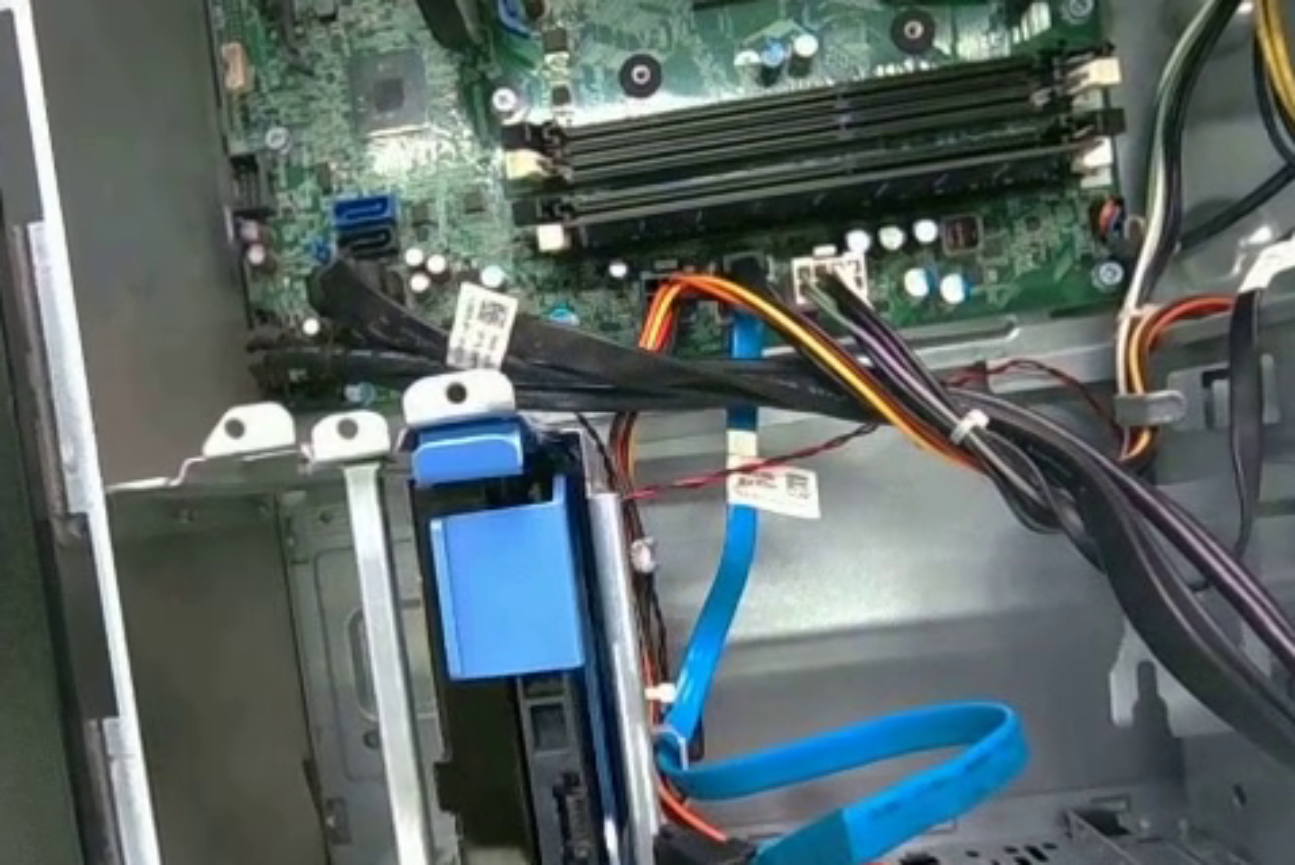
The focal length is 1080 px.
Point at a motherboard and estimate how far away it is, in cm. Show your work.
Pixel: (564, 88)
Opposite edges: (223, 104), (1112, 104)
Size in the image = 1112 − 223 = 889 px
Real size ≈ 24.4 cm
Distance = focal length × real size ÷ size in the image = 1080 × 24.4 ÷ 889 = 29.6 cm
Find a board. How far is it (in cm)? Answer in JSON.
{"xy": [353, 107], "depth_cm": 30.9}
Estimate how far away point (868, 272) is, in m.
0.293
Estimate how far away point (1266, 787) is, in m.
0.264
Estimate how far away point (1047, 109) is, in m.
0.284
